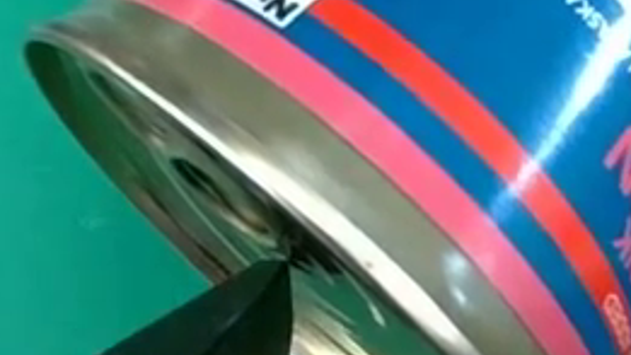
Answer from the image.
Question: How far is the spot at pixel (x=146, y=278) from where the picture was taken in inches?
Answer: roughly 6.3 inches

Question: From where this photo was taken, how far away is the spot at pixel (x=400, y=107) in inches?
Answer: roughly 3.1 inches

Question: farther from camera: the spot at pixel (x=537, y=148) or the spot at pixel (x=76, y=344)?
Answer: the spot at pixel (x=76, y=344)

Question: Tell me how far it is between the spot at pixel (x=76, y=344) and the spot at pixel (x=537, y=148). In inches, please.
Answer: roughly 4.3 inches

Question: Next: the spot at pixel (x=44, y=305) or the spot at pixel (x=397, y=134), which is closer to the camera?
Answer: the spot at pixel (x=397, y=134)

